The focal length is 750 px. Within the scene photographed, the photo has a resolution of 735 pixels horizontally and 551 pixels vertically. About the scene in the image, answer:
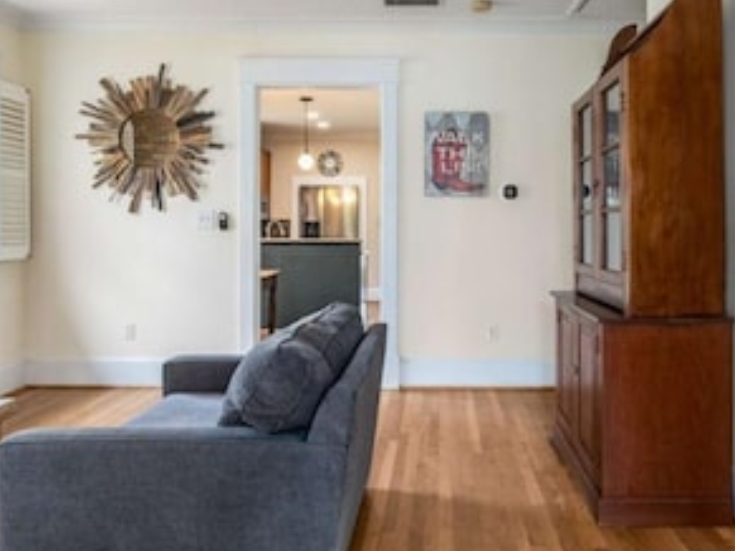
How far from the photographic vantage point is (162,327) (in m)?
5.53

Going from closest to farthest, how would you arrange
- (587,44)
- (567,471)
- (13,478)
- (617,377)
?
(13,478) < (617,377) < (567,471) < (587,44)

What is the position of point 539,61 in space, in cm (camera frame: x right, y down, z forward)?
(123, -152, 519)

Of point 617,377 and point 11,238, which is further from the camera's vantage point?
point 11,238

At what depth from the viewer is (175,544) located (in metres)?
2.16

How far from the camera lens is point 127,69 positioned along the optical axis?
5396 mm

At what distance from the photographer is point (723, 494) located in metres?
2.97

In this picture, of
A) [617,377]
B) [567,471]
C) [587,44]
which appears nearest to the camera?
[617,377]

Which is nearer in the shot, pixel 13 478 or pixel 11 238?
pixel 13 478

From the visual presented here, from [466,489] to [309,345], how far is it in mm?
1543

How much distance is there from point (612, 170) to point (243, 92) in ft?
9.56

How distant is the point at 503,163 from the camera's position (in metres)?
5.26

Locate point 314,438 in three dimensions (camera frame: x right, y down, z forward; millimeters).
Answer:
(-135, 442, 2115)

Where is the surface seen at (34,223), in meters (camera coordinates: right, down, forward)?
(-2.32, -0.38, 5.55)

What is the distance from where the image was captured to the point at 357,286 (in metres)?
7.37

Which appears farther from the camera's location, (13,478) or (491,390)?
(491,390)

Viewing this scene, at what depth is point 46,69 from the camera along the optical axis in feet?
17.9

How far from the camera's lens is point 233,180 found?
5.38m

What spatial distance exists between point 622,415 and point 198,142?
141 inches

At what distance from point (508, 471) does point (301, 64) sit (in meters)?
3.11

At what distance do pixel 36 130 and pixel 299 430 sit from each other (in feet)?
13.8

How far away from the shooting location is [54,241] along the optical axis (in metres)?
5.55

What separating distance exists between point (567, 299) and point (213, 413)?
188 centimetres
